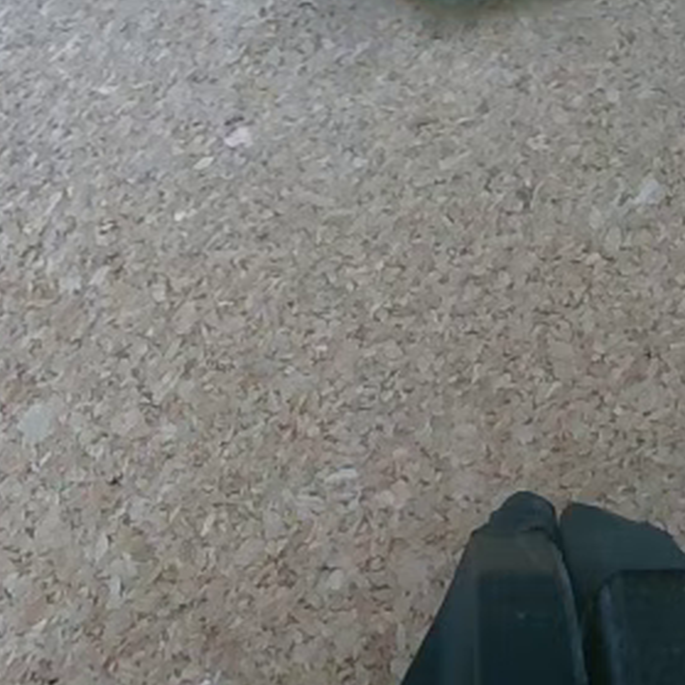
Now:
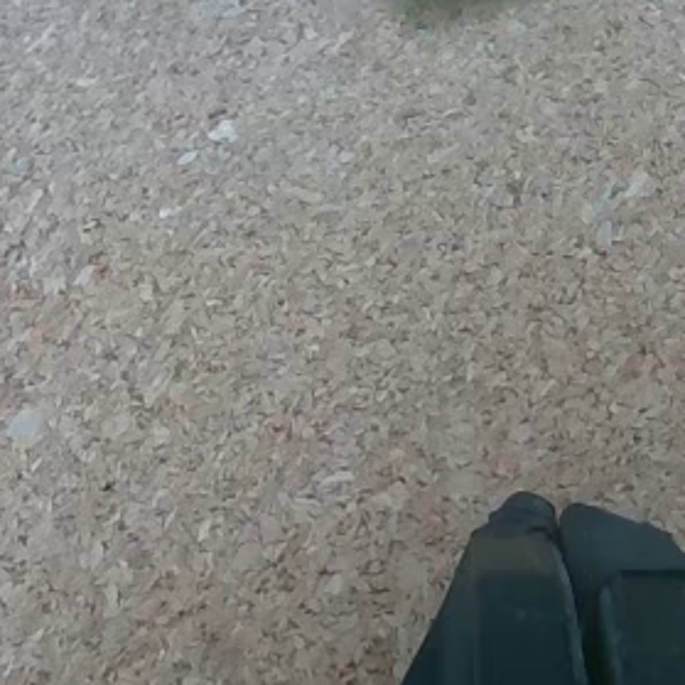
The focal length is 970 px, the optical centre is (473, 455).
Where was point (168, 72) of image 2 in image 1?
[187, 80]
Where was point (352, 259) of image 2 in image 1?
[362, 262]
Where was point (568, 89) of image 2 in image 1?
[580, 98]
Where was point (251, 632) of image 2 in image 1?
[251, 625]
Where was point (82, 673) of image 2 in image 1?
[83, 663]
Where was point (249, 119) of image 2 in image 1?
[265, 126]
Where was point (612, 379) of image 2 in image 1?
[617, 382]
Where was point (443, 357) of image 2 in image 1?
[449, 358]
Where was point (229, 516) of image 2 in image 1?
[233, 512]
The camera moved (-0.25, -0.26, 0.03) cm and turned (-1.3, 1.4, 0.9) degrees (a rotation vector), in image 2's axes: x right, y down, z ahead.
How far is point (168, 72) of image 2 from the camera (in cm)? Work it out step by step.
In image 1: (187, 80)
Lens distortion: small
With the camera's turn undone = (187, 80) rotated by (1.3, -1.4, -0.9) degrees = (152, 56)
Shift in x = 152 - 168 = -16 px
Pixels from centre = 152 - 473 = -321 px
Depth = (focal length * move right - pixels from centre * move ahead) / shift = (970 * (-0.25) - (-321) * 0.03) / (-16) = (-242.5 - (-9.63)) / (-16) = -232.87 / (-16) = 14.6 cm
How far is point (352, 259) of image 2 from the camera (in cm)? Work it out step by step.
In image 1: (362, 262)
Lens distortion: small
With the camera's turn undone = (362, 262) rotated by (1.3, -1.4, -0.9) degrees = (334, 240)
Shift in y = 240 - 259 = -19 px
Pixels from centre = 240 - 455 = -215 px
Depth = (focal length * move down - pixels from centre * move ahead) / shift = (970 * (-0.26) - (-215) * 0.03) / (-19) = (-252.2 - (-6.45)) / (-19) = -245.75 / (-19) = 12.9 cm
